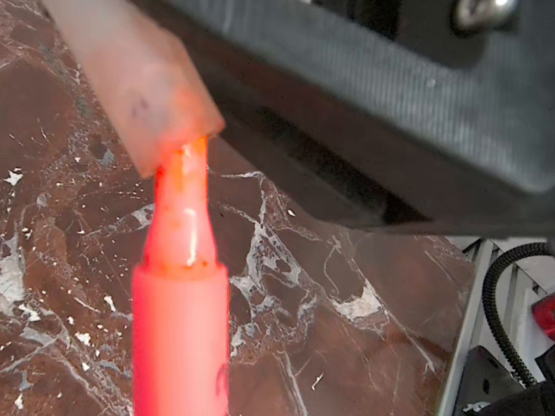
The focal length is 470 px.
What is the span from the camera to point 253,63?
6.5 centimetres

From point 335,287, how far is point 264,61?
0.359 meters

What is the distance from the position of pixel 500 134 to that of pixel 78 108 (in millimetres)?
347

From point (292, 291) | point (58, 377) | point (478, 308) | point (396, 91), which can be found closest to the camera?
point (396, 91)

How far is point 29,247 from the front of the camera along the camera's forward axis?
0.841 feet

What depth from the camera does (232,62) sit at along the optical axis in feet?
0.219

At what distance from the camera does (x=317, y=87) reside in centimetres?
6.4

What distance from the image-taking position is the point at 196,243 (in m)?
0.067

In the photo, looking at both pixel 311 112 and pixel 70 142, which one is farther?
pixel 70 142

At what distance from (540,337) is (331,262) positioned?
283mm

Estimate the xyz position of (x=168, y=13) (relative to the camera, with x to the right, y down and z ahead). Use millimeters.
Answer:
(-15, -25, 63)

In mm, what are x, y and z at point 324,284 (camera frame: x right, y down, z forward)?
(35, 59, 405)

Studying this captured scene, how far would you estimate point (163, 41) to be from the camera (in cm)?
6.6

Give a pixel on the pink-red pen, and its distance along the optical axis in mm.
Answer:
(180, 373), 65 mm

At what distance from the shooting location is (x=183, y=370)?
0.213 feet

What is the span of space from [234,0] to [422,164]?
0.108ft

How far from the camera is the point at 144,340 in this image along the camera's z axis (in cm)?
6.5

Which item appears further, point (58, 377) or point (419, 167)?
point (58, 377)
